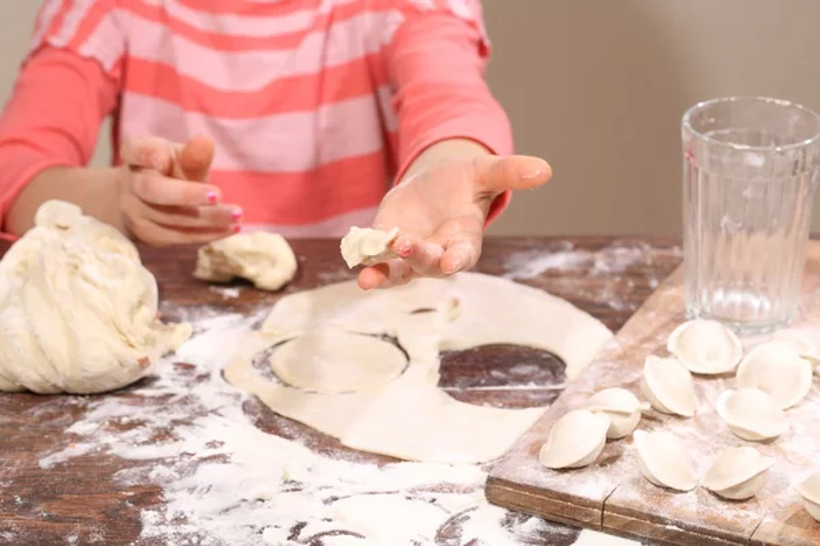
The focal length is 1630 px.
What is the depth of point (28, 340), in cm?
87.4
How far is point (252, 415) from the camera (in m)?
0.853
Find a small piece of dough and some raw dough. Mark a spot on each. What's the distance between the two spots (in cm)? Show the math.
Small piece of dough: at (338, 362), depth ~ 90.1 cm
Raw dough: at (422, 341), depth ~ 91.0 cm
Gap across the image ~ 4.8 cm
Depth gap = 91.0 - 90.1 = 0.9 cm
Straight-line distance = sqrt(gap across the image**2 + depth gap**2) = sqrt(4.8**2 + 0.9**2) = 4.9 cm
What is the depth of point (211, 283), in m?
0.988
